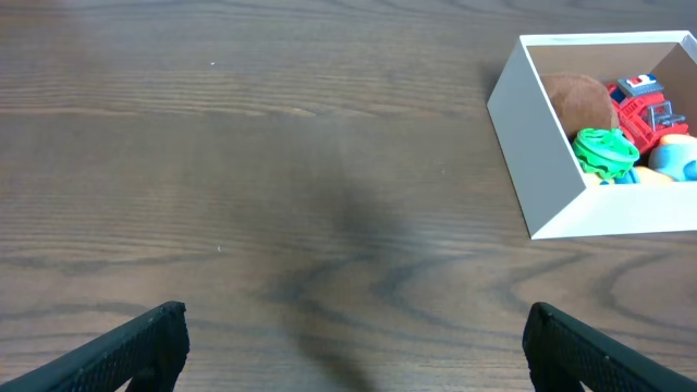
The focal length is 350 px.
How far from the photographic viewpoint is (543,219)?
0.338 meters

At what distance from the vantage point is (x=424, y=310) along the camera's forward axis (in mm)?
326

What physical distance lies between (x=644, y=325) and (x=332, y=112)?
0.387 meters

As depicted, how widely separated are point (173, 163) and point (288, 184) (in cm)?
13.5

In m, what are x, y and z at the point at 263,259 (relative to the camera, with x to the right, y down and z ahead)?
(-0.087, 0.062, 0.347)

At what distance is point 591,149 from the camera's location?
0.309 m

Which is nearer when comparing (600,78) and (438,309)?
(438,309)

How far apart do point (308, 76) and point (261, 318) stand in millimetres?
311

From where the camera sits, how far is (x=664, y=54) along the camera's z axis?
1.259 ft

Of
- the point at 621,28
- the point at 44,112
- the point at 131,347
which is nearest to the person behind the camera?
the point at 131,347

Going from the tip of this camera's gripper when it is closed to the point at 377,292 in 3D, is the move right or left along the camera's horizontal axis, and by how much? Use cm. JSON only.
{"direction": "right", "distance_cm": 2.5}

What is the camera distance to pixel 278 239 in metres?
0.358

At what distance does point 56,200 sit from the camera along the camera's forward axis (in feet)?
1.230

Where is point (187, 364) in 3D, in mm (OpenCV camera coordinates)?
(-140, 144, 300)

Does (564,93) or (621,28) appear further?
(621,28)

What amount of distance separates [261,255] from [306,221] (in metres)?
0.056

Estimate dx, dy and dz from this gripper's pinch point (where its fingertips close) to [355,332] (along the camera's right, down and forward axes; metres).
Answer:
(0.004, 0.088, 0.220)

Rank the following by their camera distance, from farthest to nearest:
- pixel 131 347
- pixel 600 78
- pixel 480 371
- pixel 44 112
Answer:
pixel 44 112 → pixel 600 78 → pixel 480 371 → pixel 131 347

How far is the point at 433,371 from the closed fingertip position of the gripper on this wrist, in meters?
0.247

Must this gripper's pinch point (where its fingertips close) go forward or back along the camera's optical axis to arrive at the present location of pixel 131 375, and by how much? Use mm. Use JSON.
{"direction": "back", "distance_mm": 21}

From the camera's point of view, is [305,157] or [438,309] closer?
[438,309]

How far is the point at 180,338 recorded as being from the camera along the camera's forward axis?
94 mm

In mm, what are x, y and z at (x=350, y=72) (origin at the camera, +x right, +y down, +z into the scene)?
(-2, -168, 478)

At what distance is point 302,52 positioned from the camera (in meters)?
0.496

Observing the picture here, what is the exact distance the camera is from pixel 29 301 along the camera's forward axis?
0.324 metres

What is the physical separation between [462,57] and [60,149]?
523mm

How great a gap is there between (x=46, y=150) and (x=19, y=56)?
0.632 ft
